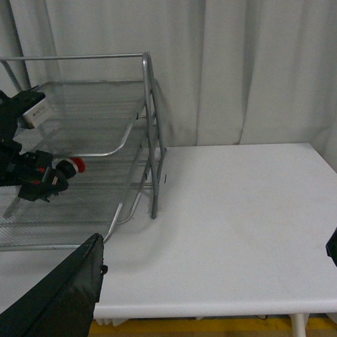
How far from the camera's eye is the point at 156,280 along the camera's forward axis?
1.309 feet

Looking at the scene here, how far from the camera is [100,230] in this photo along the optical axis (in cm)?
48.8

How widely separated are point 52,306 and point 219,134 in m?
0.680

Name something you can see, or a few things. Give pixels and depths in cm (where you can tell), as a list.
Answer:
- button (78, 165): 42.3 cm
- silver mesh rack (147, 105)

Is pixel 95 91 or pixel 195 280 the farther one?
pixel 95 91

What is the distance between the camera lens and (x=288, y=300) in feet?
1.171

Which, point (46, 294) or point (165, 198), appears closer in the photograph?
point (46, 294)

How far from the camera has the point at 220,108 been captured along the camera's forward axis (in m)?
0.681

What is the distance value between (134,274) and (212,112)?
43.3 centimetres

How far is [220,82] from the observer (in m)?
0.648

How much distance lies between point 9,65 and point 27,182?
0.438 meters

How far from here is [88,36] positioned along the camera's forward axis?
0.599 meters

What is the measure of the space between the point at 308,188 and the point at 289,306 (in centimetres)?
28.9

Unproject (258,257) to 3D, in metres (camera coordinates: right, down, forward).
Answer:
(0.139, 0.137, 0.422)

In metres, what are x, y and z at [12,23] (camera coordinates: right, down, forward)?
(-0.328, -0.306, 0.606)

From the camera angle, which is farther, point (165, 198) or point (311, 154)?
point (311, 154)

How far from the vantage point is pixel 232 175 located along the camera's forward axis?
617 mm

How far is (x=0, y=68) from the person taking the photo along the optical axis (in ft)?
2.116
